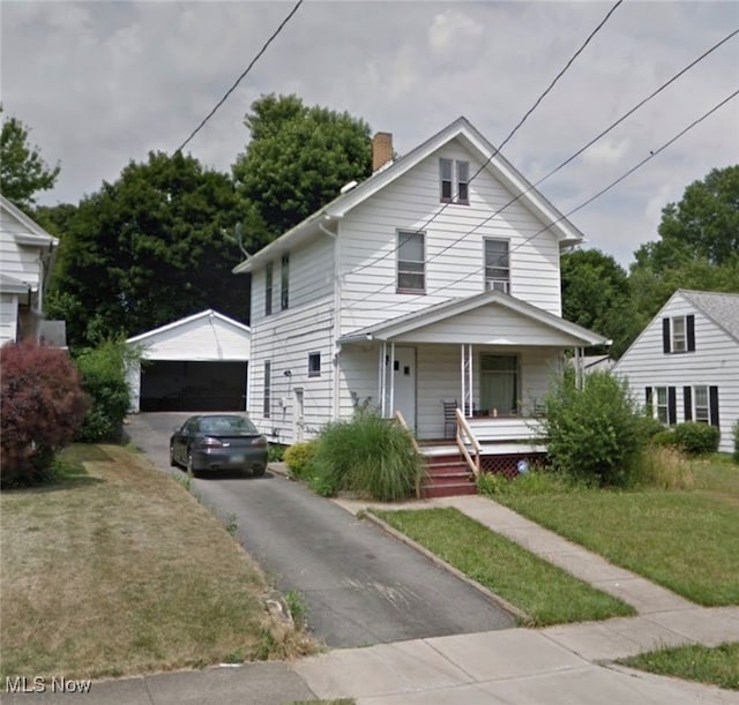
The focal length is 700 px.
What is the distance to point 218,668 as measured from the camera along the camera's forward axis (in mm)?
6016

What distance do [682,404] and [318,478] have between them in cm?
1935

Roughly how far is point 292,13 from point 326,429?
8.41m

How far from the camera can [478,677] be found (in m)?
6.05

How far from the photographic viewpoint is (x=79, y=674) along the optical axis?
18.7 feet

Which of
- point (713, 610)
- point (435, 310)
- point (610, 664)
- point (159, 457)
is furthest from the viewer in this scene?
point (159, 457)

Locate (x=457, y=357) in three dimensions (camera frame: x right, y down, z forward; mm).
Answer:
(2350, 123, 18734)

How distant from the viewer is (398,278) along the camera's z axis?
18375 mm

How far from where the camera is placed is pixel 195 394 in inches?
1326

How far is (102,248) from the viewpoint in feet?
122

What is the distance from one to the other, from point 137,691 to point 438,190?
15.7 m

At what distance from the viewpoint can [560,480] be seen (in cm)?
1505

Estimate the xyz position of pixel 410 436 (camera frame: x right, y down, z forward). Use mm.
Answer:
(819, 1684, 14070)

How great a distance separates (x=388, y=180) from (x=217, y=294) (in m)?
23.7

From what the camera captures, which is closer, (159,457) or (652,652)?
(652,652)

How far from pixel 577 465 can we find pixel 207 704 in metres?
11.4

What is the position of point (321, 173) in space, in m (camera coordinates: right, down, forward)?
(-2.72, -10.14, 39.91)

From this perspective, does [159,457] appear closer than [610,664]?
No

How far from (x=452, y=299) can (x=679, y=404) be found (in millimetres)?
14326

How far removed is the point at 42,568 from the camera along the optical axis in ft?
24.9

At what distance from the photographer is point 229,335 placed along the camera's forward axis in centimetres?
3183

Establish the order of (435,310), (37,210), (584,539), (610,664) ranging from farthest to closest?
(37,210) → (435,310) → (584,539) → (610,664)

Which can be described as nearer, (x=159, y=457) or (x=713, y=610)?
(x=713, y=610)
